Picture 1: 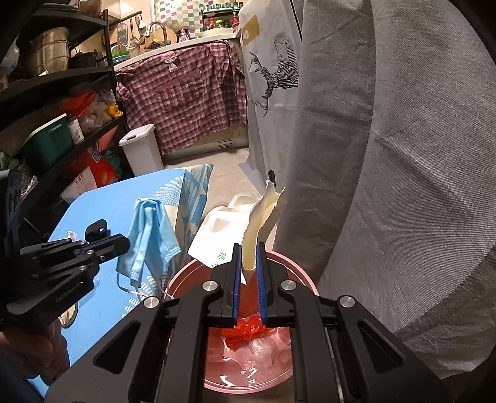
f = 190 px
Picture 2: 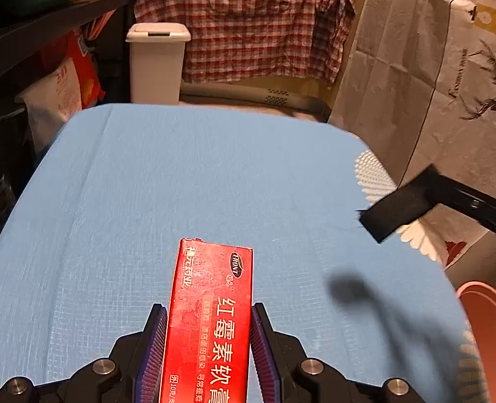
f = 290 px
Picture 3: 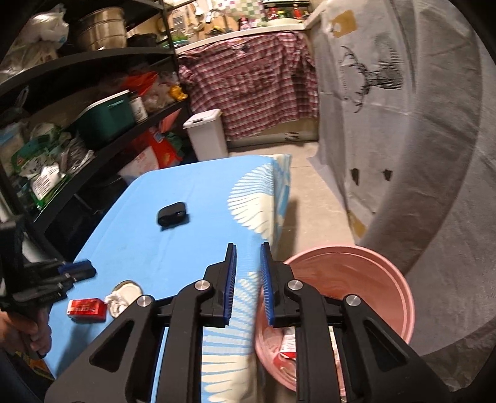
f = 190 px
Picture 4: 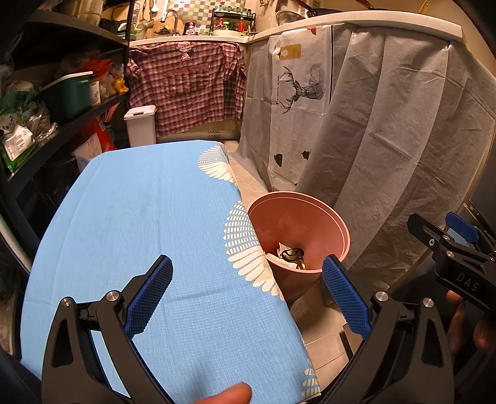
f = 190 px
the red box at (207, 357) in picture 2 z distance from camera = 9 cm
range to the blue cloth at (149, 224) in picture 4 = 32 cm
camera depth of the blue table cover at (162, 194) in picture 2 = 27 cm
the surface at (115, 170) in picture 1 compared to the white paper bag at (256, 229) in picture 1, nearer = the white paper bag at (256, 229) in picture 1
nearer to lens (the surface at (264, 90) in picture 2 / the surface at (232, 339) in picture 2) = the surface at (232, 339) in picture 2
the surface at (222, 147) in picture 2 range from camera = 36 cm
